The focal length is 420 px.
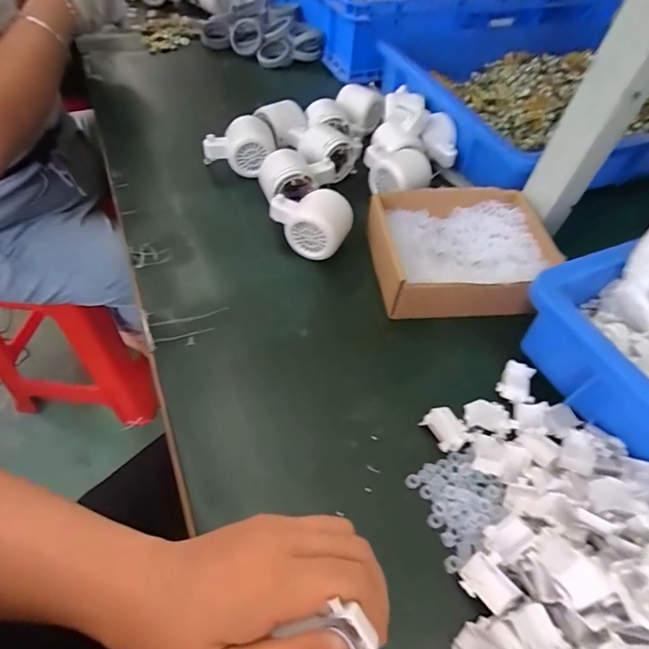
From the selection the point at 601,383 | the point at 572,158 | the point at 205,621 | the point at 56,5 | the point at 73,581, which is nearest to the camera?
the point at 205,621

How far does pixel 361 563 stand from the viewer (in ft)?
0.673

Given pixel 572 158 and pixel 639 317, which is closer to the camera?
pixel 639 317

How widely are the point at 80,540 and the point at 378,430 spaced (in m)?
0.212

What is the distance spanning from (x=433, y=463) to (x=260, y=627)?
0.571 feet

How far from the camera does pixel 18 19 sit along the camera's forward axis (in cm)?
47.3

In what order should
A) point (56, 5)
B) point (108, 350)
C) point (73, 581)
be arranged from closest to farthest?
point (73, 581), point (56, 5), point (108, 350)

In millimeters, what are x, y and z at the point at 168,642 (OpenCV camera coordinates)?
(-68, 139, 182)

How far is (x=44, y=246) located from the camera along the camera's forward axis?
0.635 metres

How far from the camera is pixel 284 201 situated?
439mm

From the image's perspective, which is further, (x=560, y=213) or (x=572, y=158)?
(x=560, y=213)

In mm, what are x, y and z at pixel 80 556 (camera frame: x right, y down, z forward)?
(-139, 132, 237)

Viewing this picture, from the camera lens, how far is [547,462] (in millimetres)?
311

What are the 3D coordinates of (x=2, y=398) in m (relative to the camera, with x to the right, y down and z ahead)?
(-0.834, 0.191, 1.080)

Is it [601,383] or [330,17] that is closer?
[601,383]

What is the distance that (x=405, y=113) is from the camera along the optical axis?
0.515 m

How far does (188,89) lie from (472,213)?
0.607 metres

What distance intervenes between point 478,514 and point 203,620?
7.49 inches

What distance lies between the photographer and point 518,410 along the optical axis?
13.49 inches

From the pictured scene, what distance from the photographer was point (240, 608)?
0.184 m

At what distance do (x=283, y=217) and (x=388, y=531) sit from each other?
0.308 meters

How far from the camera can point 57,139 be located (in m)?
0.646

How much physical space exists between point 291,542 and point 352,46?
2.368 feet
